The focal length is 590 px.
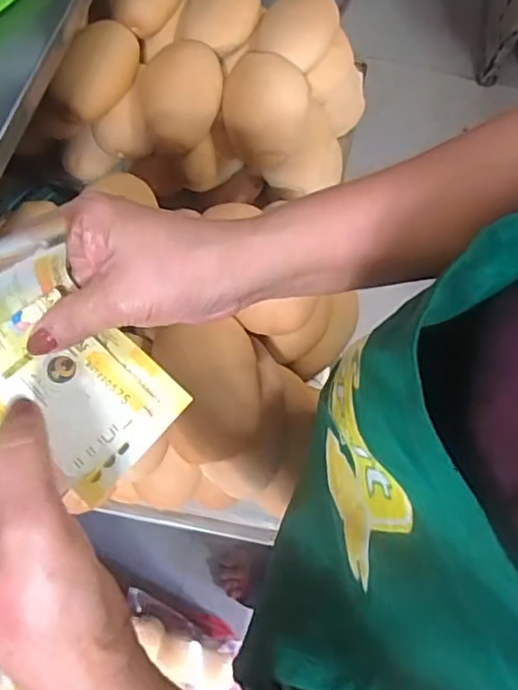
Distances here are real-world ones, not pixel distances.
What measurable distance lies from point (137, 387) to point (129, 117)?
44.1 cm

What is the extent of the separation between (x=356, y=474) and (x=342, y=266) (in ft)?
0.312

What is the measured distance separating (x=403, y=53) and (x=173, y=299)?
1.561 meters

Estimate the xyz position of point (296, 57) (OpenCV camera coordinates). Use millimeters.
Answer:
(46, -354, 688)

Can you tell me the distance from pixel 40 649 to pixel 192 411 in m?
0.252

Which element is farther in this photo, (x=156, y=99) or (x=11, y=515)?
(x=156, y=99)

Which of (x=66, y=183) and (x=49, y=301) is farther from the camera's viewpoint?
(x=66, y=183)

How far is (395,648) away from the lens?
237 millimetres

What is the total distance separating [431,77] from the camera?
1540mm

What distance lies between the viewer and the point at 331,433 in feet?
1.007

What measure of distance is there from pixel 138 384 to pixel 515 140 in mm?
216

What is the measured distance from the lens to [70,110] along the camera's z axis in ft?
1.925

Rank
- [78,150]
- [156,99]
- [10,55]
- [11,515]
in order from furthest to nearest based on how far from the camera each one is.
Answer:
[78,150]
[156,99]
[10,55]
[11,515]

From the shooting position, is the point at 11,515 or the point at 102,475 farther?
the point at 102,475

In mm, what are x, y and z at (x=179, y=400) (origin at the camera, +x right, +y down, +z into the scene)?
(-40, 25, 288)

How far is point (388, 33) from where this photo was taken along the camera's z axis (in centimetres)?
156.2

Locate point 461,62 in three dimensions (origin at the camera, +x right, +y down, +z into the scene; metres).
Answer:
(0.525, -0.742, 1.517)

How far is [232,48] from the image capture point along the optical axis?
0.674 metres

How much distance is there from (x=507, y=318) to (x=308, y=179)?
0.468m

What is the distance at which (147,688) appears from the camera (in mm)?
233

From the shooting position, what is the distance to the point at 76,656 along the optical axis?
0.215 metres

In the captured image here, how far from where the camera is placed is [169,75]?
620 mm

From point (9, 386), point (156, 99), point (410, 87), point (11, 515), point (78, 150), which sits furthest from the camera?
point (410, 87)
